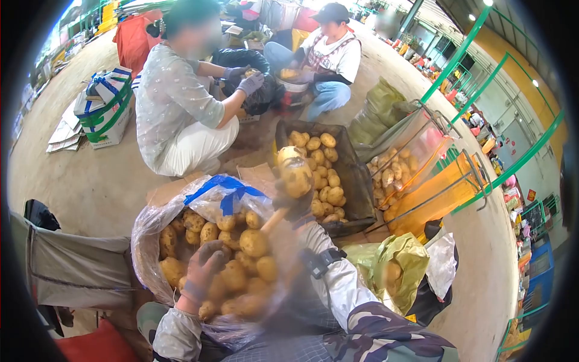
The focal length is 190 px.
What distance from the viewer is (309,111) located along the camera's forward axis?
50.14 inches

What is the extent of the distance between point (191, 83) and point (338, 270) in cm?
65.5

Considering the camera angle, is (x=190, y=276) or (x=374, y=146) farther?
(x=374, y=146)

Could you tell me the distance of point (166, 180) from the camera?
2.841 ft

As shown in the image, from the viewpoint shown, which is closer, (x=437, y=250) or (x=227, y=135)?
(x=227, y=135)

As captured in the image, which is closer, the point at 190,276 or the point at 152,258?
the point at 190,276

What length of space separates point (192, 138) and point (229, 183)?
314 mm

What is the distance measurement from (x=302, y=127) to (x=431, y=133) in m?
1.073

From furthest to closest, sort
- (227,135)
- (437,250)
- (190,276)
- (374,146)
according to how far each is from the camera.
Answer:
(374,146) → (437,250) → (227,135) → (190,276)

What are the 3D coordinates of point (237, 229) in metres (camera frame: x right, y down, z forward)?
(-0.195, 0.158, 0.625)

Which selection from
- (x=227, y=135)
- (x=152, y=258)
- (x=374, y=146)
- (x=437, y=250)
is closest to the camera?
(x=152, y=258)

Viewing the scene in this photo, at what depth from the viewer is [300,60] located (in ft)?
3.849

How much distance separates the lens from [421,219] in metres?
1.025

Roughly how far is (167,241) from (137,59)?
1750 millimetres

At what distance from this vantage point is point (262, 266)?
543 millimetres

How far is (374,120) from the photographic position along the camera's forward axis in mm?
1117

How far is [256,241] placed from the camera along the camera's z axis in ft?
1.766

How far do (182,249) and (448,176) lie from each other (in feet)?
6.295

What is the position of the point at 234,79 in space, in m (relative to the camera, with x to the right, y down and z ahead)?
(-0.298, -0.538, 0.803)

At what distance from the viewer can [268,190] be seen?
647 mm

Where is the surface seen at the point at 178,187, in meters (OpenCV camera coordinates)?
(-0.467, 0.009, 0.652)

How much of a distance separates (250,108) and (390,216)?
107.4 centimetres

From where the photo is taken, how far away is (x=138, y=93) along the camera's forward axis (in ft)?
1.495
